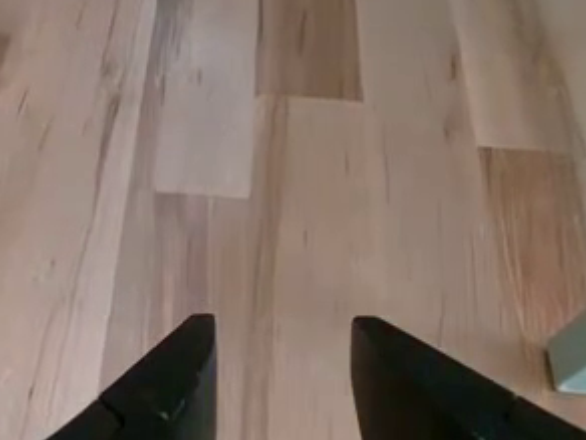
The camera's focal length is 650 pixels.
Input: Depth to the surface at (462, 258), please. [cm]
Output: Roughly 23.7 centimeters from the viewpoint.
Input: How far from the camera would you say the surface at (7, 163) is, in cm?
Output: The depth is 23.1 centimeters.
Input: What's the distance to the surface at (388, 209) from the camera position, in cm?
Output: Estimated at 24.4 centimeters.
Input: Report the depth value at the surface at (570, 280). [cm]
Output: Roughly 23.9 centimeters from the viewpoint.
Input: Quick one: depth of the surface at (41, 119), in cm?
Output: I'd say 24.3 centimeters.
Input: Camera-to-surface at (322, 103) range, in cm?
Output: That's 26.5 centimeters.
